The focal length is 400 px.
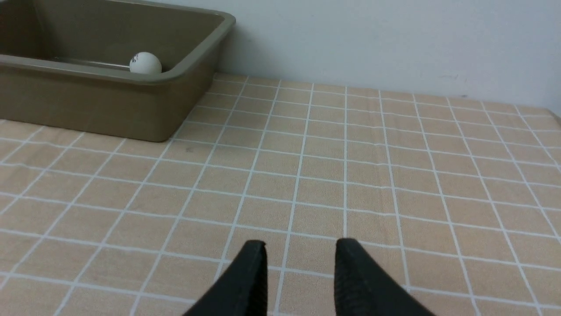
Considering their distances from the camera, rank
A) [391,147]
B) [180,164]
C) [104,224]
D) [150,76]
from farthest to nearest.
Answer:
[391,147], [180,164], [150,76], [104,224]

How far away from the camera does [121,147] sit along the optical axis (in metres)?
0.420

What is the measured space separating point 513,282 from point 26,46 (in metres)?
0.629

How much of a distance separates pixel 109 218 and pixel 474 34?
48.8 cm

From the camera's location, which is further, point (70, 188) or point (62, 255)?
point (70, 188)

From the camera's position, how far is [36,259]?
0.297m

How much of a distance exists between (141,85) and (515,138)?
17.17 inches

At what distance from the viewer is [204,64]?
477 millimetres

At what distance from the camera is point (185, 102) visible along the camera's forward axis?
1.479ft

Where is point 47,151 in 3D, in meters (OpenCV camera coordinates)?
(-0.245, -0.014, 0.407)

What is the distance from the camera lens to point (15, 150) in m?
0.403

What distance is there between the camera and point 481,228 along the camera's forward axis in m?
0.357

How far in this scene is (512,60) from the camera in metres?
0.540

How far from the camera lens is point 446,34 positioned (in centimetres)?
53.0

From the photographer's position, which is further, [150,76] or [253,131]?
[253,131]

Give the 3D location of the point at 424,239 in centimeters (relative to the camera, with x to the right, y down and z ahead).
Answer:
(11.6, 6.3, 34.1)

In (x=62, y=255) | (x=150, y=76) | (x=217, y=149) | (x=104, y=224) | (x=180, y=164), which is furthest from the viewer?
(x=217, y=149)

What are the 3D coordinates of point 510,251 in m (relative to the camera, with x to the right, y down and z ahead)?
(0.186, 0.073, 0.336)

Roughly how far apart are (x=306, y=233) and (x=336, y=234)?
0.084 feet

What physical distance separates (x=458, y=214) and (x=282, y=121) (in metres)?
0.228

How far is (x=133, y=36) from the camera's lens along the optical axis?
551 millimetres

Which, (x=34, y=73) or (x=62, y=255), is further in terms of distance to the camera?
(x=34, y=73)

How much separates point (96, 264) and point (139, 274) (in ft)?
0.113
